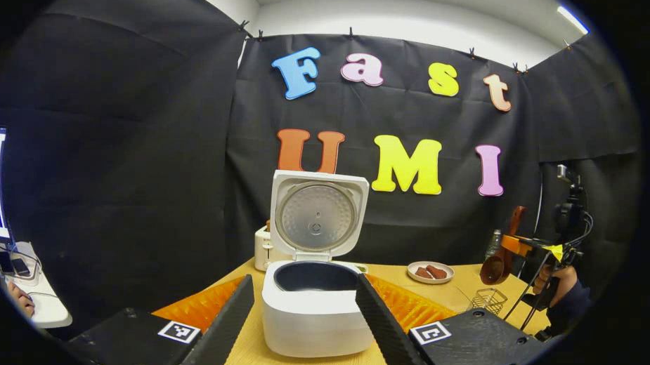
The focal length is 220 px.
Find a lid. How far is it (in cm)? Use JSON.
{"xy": [319, 199], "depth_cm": 50.5}
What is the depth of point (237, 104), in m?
1.05
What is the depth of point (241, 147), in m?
1.04
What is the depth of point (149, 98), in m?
0.61
